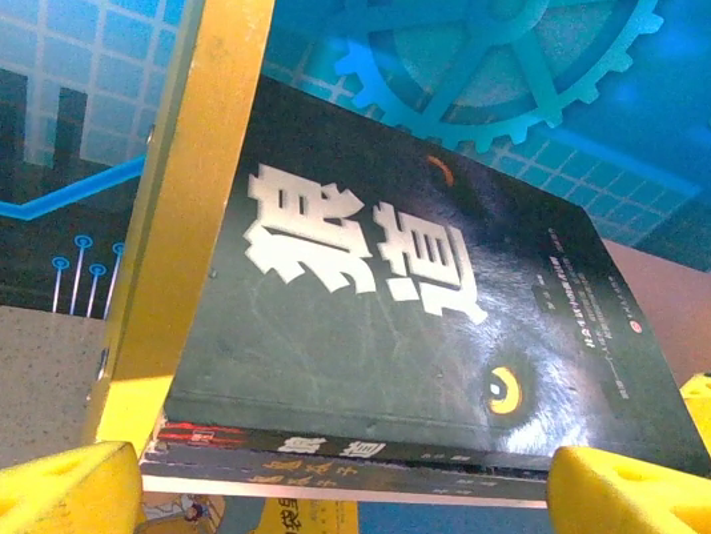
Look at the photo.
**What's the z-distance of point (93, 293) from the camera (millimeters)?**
Close to 577 millimeters.

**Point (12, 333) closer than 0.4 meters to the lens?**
No

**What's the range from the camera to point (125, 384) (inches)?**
Depth: 4.2 inches.

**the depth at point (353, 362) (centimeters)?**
Looks like 14.7 centimeters.

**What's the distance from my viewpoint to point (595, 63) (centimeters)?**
47.2 centimeters from the camera.

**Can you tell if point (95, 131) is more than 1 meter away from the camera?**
No

